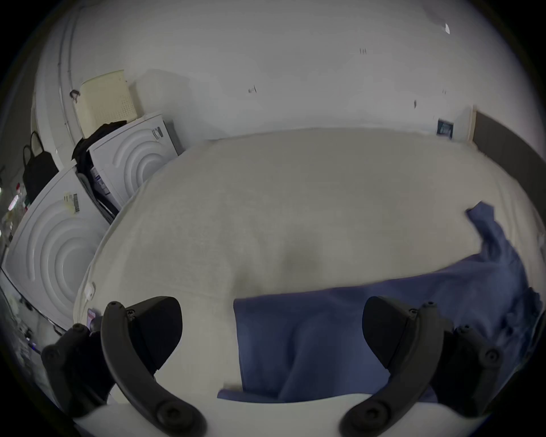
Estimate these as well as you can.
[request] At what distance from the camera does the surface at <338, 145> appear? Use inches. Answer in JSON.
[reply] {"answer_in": 19.0}
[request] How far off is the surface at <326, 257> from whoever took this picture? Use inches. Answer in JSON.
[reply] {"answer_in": 8.1}
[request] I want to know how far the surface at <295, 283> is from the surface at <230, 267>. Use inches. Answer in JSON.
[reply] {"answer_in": 3.8}
